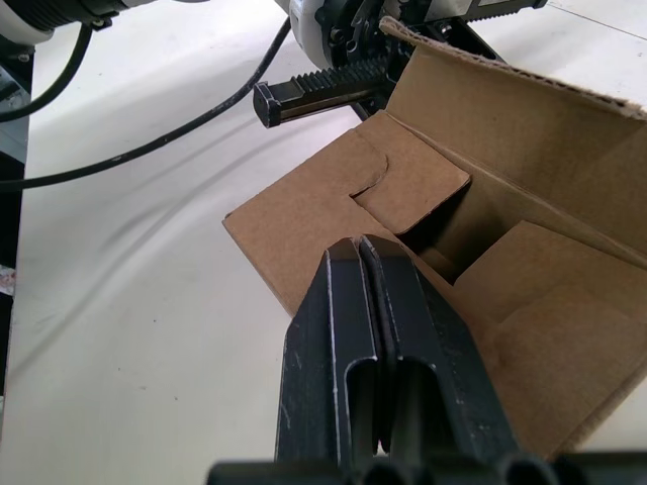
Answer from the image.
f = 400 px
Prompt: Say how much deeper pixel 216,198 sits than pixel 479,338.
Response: Approximately 14.6 cm.

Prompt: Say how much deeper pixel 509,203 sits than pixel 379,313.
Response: Approximately 3.7 cm.

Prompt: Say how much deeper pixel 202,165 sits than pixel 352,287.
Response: Approximately 17.8 cm.

